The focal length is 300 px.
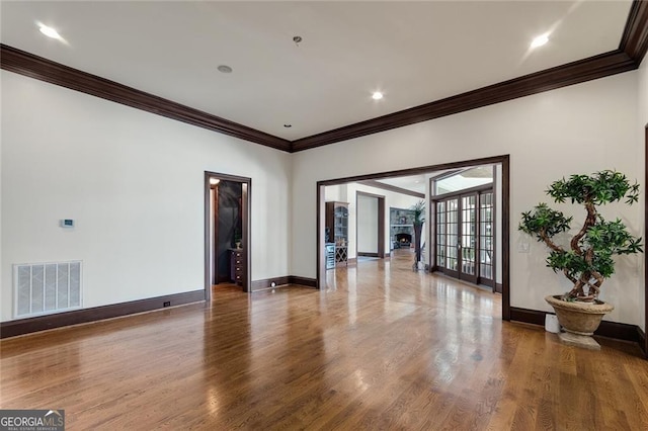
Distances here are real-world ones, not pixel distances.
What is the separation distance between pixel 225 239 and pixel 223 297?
77.2 inches

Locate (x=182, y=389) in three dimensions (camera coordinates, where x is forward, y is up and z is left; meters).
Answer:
(2.50, -1.44, 1.17)

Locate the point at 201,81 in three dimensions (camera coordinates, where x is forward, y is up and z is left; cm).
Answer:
(429, 190, 173)

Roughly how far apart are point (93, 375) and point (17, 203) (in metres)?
2.43

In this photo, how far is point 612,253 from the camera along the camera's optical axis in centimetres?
333

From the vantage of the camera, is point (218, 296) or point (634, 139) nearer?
point (634, 139)

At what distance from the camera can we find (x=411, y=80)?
4.24 metres

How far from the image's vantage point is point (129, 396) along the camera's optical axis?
7.86 ft

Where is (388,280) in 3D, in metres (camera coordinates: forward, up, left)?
(7.64, -1.65, -1.63)

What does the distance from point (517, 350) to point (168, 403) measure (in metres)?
3.43

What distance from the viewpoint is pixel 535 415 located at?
215cm

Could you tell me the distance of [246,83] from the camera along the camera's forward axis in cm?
434

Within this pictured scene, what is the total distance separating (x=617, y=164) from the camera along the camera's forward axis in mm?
3605

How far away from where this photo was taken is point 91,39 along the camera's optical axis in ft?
10.9

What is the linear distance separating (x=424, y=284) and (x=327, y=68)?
5.25 meters

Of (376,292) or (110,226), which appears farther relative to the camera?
(376,292)

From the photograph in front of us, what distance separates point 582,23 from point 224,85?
428 centimetres

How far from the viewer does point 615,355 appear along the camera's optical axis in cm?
313

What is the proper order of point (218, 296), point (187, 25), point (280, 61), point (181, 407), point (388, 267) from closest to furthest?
1. point (181, 407)
2. point (187, 25)
3. point (280, 61)
4. point (218, 296)
5. point (388, 267)

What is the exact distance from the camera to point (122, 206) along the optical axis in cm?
452

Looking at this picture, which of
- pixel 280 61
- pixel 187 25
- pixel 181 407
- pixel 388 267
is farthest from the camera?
pixel 388 267

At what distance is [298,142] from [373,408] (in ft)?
19.3
